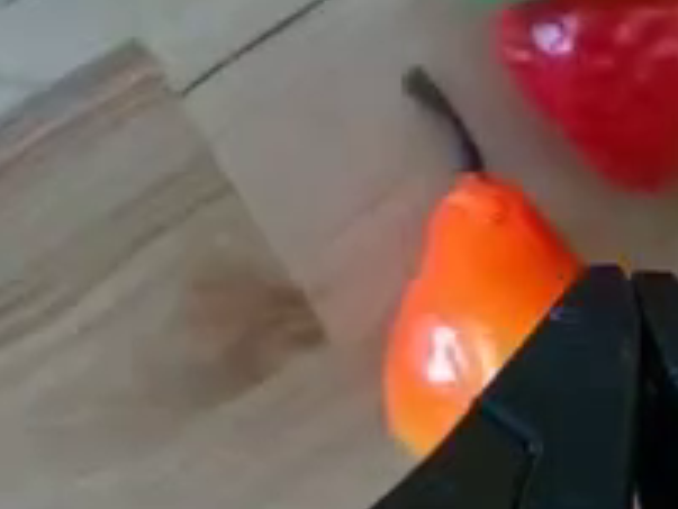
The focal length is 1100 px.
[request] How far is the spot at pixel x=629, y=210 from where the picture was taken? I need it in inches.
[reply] ~5.6 inches
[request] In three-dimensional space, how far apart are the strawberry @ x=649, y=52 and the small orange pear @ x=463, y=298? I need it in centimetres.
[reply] ~3.4 centimetres
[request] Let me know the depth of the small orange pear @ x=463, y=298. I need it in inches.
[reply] ~4.8 inches
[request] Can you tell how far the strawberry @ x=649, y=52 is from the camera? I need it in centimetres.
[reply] ~10.9 centimetres
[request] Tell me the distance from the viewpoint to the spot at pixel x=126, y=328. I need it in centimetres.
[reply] ~13.8 centimetres
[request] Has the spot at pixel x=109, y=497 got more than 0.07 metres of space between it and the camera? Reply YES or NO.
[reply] YES
